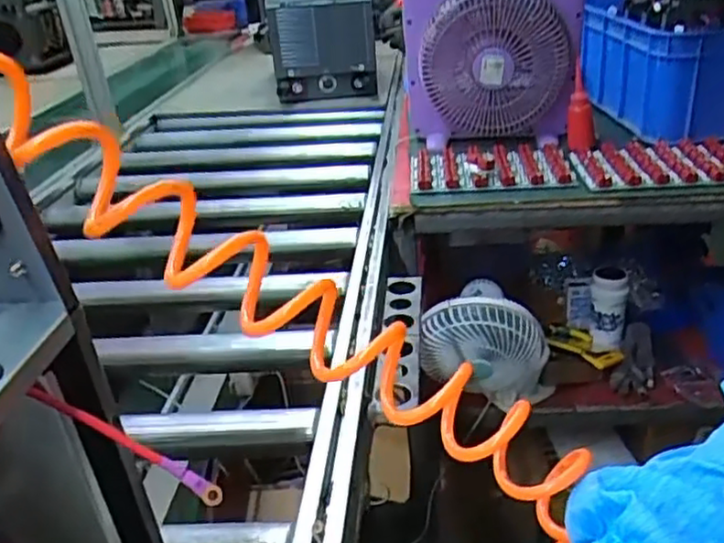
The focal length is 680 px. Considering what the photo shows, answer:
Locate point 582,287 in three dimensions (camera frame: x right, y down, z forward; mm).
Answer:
(448, 33, 1342)

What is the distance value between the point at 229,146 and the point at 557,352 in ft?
2.748

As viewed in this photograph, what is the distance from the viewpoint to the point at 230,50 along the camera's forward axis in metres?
2.065

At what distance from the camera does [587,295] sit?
1344mm

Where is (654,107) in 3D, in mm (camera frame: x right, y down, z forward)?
(499, -279, 1125)

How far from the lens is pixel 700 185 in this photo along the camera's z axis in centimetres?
98.7

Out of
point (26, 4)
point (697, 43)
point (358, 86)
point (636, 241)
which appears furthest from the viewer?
point (26, 4)

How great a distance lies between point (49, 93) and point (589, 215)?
5.739 feet

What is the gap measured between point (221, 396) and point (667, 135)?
0.880 metres

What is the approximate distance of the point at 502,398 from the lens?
117.6cm

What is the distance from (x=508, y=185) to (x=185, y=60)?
191.9 cm

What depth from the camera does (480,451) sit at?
407 millimetres

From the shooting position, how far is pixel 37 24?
7.476ft

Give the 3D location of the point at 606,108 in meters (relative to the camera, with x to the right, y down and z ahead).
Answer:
(0.478, -0.318, 1.296)

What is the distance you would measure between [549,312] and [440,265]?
10.14 inches

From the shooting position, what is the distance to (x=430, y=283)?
5.084 ft

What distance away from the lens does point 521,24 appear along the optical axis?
1.098 m

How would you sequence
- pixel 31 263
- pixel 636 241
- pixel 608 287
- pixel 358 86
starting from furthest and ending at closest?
pixel 358 86
pixel 636 241
pixel 608 287
pixel 31 263

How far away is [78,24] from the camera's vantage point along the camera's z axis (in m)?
1.583

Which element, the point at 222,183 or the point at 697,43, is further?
the point at 222,183

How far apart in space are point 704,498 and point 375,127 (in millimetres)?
1340

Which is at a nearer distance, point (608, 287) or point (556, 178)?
point (556, 178)

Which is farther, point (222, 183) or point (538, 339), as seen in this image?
point (222, 183)
